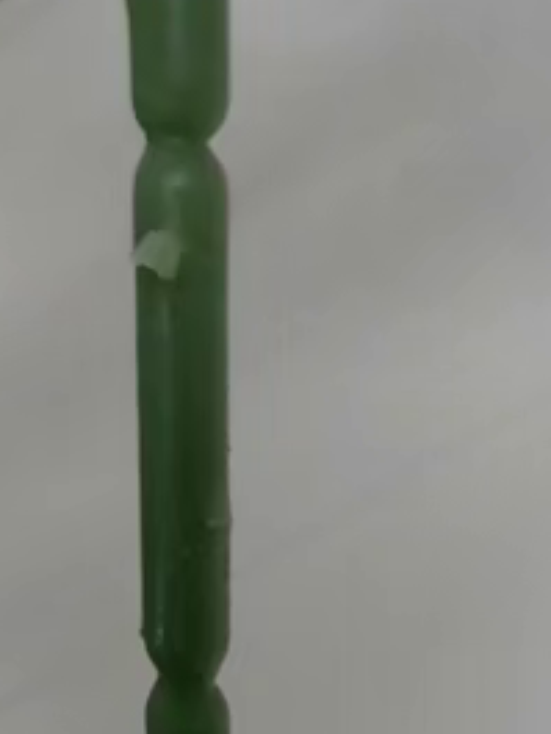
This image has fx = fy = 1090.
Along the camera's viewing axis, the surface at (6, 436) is 405 millimetres out.
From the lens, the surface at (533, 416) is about 322 millimetres away.
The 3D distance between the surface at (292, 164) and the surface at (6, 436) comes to 151 millimetres.
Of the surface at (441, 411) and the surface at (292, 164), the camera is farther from the surface at (292, 164).
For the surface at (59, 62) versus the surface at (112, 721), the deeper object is the surface at (59, 62).
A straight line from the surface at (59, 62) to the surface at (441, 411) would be 312 millimetres long.
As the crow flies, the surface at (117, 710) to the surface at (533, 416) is 149 millimetres.
